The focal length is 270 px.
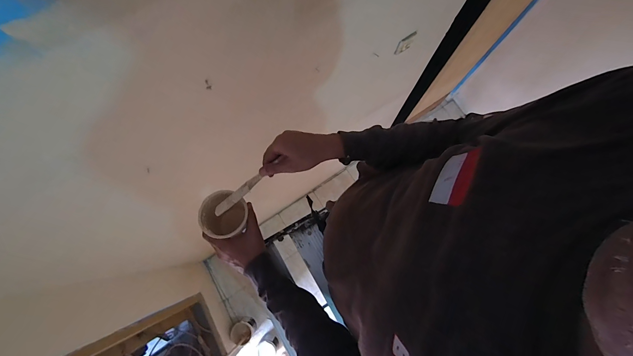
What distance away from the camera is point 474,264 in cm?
20.3

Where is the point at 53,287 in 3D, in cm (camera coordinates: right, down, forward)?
(-111.1, 46.5, 113.2)

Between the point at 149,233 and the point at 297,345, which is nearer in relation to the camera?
the point at 297,345

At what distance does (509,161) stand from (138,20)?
1.797 feet

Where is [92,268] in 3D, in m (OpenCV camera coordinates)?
(-1.114, 0.449, 1.334)

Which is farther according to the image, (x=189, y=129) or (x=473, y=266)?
(x=189, y=129)

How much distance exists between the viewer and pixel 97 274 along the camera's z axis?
1367 mm

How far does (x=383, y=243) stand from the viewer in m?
0.30

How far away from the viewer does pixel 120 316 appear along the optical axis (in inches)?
54.79

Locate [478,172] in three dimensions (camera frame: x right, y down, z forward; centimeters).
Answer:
(14.4, -0.5, 23.8)

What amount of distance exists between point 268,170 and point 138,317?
5.108ft

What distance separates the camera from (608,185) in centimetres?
17.3

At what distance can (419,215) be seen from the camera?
265mm

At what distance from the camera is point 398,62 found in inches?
44.43

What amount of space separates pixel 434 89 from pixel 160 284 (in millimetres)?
2498

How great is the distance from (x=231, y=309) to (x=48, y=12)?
233.6cm

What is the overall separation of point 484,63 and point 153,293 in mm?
2754

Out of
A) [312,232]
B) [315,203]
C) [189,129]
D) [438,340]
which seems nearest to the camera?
[438,340]

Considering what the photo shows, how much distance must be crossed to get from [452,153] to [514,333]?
0.18m

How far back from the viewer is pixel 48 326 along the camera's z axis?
1062mm

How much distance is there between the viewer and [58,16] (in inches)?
14.74

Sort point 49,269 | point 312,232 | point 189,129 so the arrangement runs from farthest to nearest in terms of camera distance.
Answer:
point 49,269 → point 189,129 → point 312,232
